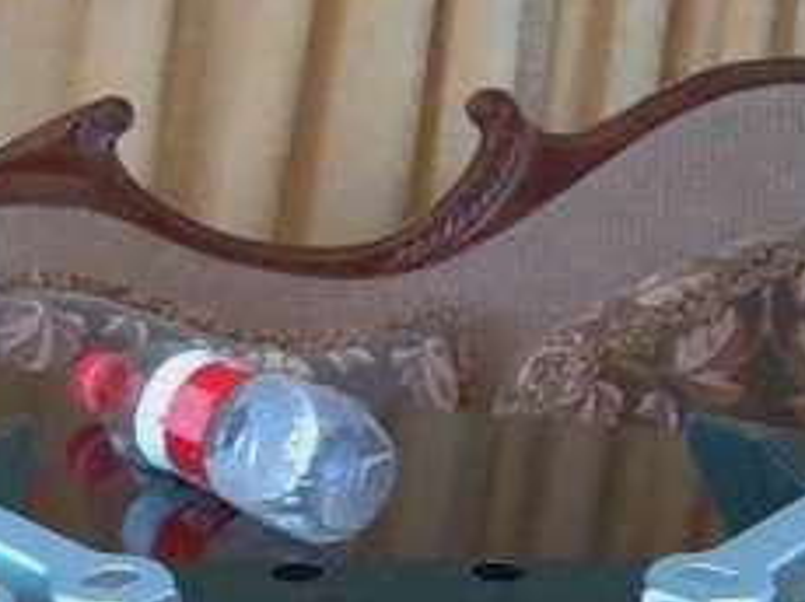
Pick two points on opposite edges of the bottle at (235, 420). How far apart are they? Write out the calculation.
Physical span ≈ 5.8 cm
Endpoints: (203, 485), (261, 369)
Span in pixels = sqrt((261 - 203)^2 + (485 - 369)^2) = 130 px
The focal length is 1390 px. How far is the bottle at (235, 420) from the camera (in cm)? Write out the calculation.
Distance = focal length * physical span / span in pixels = 1390 * 5.8 / 130 = 62.0 cm
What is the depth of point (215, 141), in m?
2.526
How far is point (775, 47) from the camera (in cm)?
256.1
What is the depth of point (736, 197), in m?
2.013
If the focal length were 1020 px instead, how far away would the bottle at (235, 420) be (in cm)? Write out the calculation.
Distance = focal length * physical span / span in pixels = 1020 * 5.8 / 130 = 45.5 cm
